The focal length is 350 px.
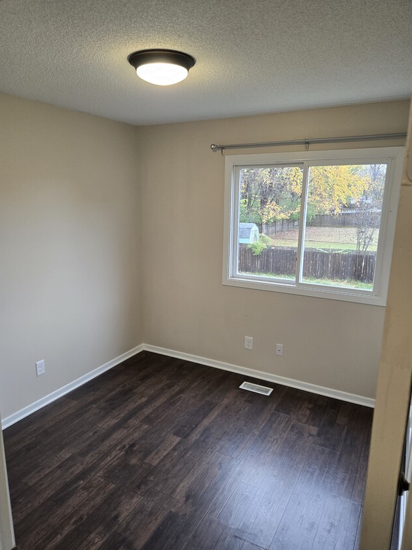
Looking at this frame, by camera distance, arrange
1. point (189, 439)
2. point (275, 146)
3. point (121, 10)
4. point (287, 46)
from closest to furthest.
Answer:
1. point (121, 10)
2. point (287, 46)
3. point (189, 439)
4. point (275, 146)

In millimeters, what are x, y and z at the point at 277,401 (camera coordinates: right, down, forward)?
(633, 1124, 3158)

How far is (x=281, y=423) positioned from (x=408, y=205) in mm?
2510

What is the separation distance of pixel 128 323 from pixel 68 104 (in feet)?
7.32

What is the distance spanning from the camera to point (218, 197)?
3.46 metres

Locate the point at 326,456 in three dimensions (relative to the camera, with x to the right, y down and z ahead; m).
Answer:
(0.84, 1.27, 2.49)

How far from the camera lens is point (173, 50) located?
1.77 m

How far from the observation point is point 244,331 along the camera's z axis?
357 cm

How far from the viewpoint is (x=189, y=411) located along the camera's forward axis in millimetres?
3003

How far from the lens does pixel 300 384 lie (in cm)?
336

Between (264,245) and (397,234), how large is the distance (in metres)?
2.67

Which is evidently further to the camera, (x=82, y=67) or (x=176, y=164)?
(x=176, y=164)

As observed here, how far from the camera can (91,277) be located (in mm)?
3418

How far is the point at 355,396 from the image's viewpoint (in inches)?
123

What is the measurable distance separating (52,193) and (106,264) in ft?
2.93

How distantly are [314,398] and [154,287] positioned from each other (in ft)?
6.62

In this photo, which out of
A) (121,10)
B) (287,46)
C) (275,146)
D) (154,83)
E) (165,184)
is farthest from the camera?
(165,184)

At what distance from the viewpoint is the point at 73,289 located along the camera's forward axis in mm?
3245

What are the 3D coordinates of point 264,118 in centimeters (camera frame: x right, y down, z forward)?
(52, -139, 314)

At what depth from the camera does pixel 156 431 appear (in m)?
2.73

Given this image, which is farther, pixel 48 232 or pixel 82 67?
pixel 48 232

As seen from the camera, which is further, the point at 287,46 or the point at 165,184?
the point at 165,184

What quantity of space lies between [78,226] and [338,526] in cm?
291
